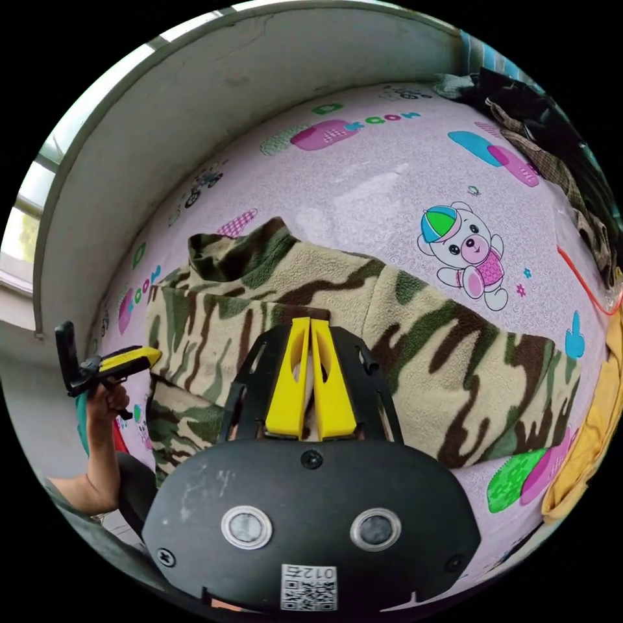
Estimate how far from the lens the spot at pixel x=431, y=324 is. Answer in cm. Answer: 17.3cm.
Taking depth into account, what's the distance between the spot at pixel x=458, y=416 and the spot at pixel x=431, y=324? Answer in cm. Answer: 10.6cm.
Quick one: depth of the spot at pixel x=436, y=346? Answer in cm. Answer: 16.7cm.
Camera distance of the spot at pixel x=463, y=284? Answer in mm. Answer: 186mm.
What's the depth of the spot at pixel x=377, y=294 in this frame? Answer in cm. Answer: 19.9cm.
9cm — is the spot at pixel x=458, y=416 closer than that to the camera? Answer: No.
